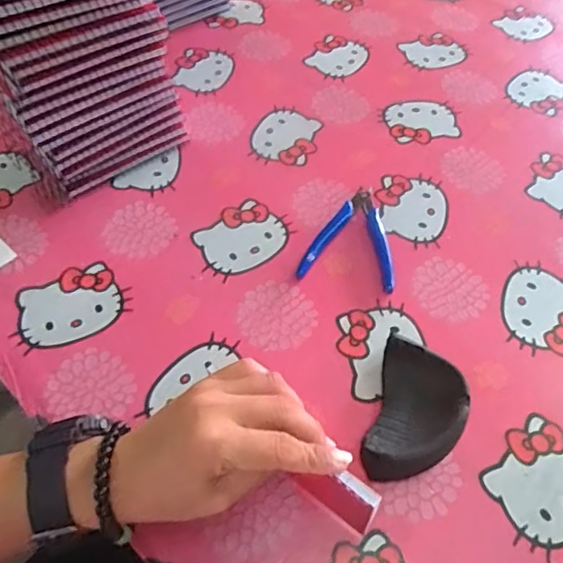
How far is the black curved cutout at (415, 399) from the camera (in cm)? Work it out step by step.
Opposite edges: (419, 344), (385, 483)
True size across the view ≈ 10.5 cm
Size in pixels = √((419 - 385)² + (483 - 344)²) = 143 px
Focal length ≈ 540 px
Distance from the camera = focal length × true size / size in pixels = 540 × 10.5 / 143 = 39.7 cm
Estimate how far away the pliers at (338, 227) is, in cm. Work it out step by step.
Opposite edges: (367, 192), (297, 280)
True size across the view ≈ 10.4 cm
Size in pixels = √((367 - 297)² + (280 - 192)²) = 112 px
Distance from the camera = focal length × true size / size in pixels = 540 × 10.4 / 112 = 50.1 cm
